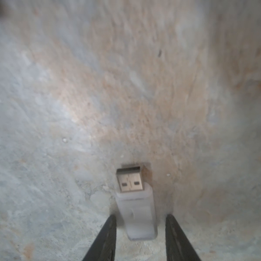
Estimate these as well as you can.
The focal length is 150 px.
Operator question: how far should I jog the arm left/right and up/down to center on the white usb drive @ [136, 210]?
0.3 centimeters left / 1.3 centimeters up
